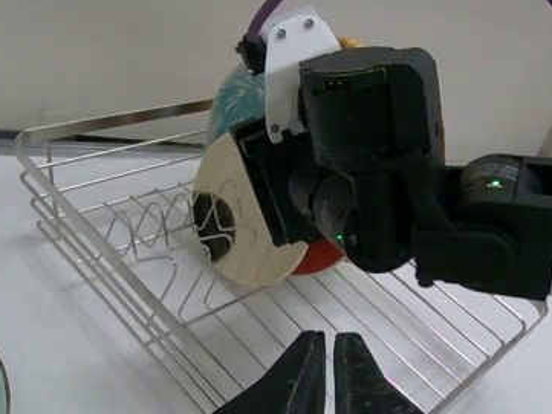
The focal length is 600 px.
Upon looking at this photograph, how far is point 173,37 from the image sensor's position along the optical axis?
0.710 metres

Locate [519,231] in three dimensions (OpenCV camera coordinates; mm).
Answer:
(125, 12, 296)

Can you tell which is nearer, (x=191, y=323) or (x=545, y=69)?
(x=191, y=323)

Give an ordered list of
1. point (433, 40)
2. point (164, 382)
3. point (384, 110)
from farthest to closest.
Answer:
point (433, 40) > point (164, 382) > point (384, 110)

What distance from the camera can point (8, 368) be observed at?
47.3 centimetres

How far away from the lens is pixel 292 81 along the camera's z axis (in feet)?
1.264

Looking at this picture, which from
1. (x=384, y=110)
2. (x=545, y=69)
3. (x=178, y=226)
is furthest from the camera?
(x=545, y=69)

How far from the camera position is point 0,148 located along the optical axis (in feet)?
2.256

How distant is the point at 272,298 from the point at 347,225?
0.282 meters

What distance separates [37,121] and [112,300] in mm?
268

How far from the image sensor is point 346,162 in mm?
323

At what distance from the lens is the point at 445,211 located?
1.029ft

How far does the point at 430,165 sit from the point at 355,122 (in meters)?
0.046

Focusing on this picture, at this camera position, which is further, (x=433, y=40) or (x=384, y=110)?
(x=433, y=40)

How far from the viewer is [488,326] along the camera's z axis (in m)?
0.647

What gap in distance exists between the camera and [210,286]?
0.599m

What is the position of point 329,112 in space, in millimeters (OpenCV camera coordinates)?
(28, -48, 314)

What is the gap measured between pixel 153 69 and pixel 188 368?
368mm

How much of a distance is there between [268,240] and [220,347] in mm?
107

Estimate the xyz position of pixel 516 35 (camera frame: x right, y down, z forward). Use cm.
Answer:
(35.3, -25.3, 87.4)

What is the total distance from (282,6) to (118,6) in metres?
0.183

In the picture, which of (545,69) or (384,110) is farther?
(545,69)

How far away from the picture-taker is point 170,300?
57.1 centimetres
